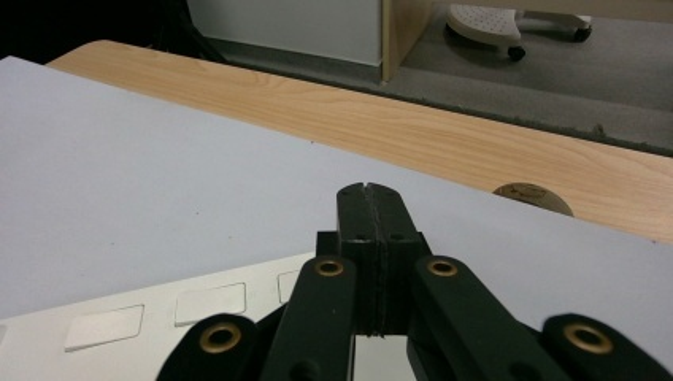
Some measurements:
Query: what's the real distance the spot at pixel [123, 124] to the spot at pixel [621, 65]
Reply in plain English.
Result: roughly 1.71 m
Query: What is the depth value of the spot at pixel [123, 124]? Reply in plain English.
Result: I'd estimate 0.28 m.
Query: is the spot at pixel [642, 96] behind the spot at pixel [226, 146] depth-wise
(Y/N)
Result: Y
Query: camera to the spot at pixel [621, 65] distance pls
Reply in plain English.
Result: 1.33 m.
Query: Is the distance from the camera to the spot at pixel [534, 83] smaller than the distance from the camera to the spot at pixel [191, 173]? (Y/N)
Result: N
